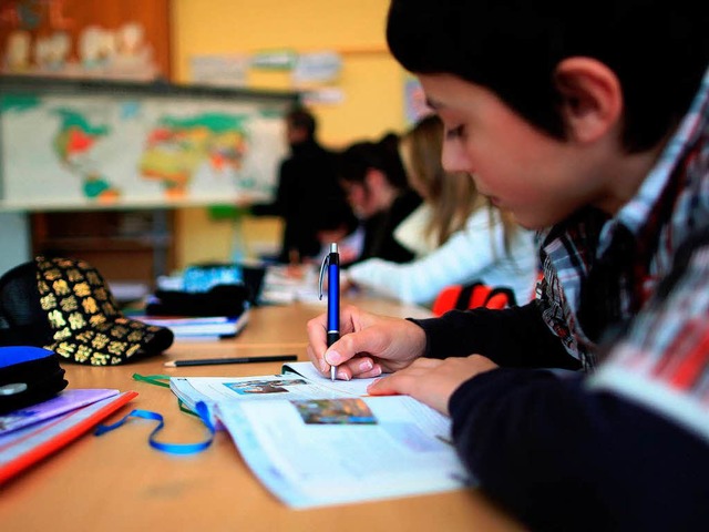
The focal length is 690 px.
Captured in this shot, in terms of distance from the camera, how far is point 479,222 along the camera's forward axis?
6.57 ft

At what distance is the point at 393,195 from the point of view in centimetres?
298

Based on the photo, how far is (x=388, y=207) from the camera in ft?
9.44

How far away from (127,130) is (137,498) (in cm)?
393

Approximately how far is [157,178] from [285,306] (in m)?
2.71

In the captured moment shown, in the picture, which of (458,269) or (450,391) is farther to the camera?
(458,269)

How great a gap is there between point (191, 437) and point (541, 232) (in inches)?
18.2

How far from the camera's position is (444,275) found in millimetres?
1970

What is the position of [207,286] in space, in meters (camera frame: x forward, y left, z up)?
(1.76, 0.38, -0.05)

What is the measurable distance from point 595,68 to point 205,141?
158 inches

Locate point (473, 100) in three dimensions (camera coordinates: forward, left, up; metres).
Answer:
(0.59, -0.10, 0.14)

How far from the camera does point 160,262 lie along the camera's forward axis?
182 inches

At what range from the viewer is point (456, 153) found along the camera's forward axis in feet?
2.17

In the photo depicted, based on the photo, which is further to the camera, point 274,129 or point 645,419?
point 274,129

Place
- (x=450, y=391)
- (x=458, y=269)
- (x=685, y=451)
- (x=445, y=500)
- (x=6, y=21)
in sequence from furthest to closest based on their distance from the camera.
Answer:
(x=6, y=21), (x=458, y=269), (x=450, y=391), (x=445, y=500), (x=685, y=451)

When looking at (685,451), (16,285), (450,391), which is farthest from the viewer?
(16,285)

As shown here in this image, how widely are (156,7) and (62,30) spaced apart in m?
0.63

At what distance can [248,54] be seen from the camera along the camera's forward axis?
479cm

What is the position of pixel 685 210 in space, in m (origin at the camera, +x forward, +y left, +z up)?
(0.53, -0.25, 0.04)

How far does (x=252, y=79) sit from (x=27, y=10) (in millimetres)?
1491

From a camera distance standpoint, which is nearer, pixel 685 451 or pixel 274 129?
pixel 685 451

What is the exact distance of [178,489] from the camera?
21.5 inches

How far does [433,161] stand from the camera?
2137 mm
